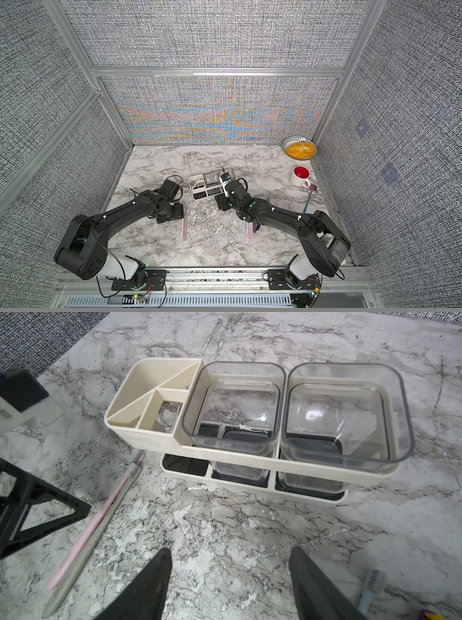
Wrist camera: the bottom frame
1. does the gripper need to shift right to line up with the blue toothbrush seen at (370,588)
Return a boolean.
True
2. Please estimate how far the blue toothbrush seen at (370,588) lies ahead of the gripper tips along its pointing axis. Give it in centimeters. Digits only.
3.2
